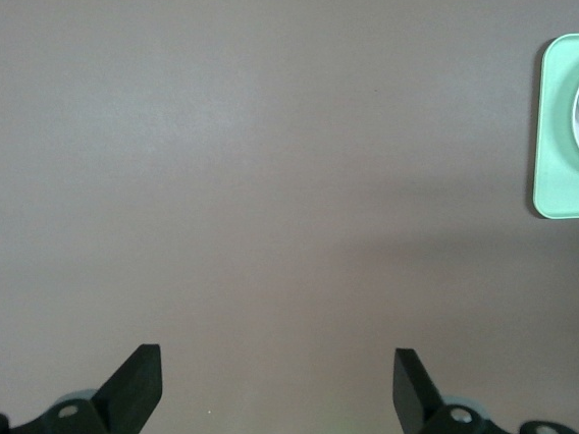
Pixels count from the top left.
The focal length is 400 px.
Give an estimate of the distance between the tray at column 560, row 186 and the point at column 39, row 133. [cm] 79.6 cm
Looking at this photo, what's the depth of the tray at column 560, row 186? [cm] 58.4 cm
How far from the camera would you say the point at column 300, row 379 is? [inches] 26.0 in
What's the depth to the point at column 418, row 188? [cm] 59.9 cm
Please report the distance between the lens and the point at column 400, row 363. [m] 0.138 m
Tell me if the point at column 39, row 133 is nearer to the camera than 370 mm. nope
